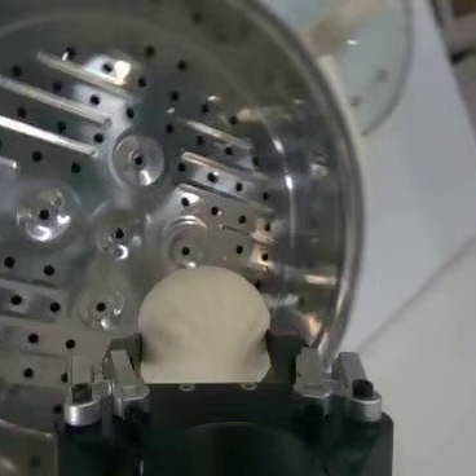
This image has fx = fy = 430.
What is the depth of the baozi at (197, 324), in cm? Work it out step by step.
True size ≈ 7.0 cm
Edge pixels: (138, 326), (269, 323)
Size in pixels = √((269 - 138)² + (326 - 323)²) = 131 px
Depth = focal length × true size / size in pixels = 430 × 7.0 / 131 = 23.0 cm
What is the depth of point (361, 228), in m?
0.29
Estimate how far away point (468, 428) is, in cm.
41.5
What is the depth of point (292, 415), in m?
0.15
